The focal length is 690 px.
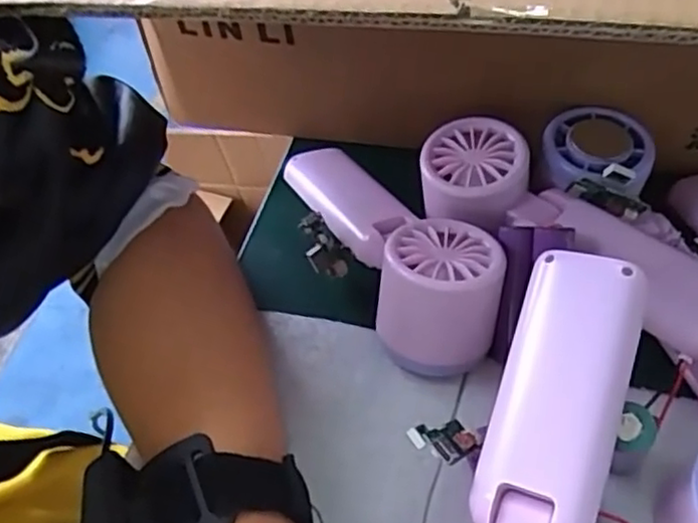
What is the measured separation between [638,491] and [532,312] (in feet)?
0.31

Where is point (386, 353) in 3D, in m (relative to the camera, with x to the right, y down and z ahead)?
(0.018, 0.044, 0.331)

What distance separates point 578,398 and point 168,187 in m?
0.20

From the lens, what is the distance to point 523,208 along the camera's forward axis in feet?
1.14

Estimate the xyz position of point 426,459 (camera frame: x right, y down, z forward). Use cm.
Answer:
(3.4, 8.6, 30.1)

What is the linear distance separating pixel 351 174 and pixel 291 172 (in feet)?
0.12

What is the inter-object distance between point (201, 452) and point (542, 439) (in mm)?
121

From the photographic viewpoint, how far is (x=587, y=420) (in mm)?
246

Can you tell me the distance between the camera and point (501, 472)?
24.5cm

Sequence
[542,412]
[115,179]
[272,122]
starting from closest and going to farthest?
[542,412]
[115,179]
[272,122]

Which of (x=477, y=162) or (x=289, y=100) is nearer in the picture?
(x=477, y=162)

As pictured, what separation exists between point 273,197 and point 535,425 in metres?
0.23

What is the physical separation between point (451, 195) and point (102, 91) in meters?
0.18

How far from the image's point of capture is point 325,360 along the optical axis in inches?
13.20

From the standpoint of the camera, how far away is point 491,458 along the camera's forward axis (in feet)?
0.82

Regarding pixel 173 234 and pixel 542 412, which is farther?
pixel 173 234

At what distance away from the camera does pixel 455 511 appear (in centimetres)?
28.2

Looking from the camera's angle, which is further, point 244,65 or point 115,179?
point 244,65

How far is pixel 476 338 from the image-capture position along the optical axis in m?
0.31

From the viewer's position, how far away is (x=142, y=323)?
29.9cm

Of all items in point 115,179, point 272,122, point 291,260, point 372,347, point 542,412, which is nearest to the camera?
point 542,412

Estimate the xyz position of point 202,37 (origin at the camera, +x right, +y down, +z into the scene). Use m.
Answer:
(-0.083, -0.126, 0.389)

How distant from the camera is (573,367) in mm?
252
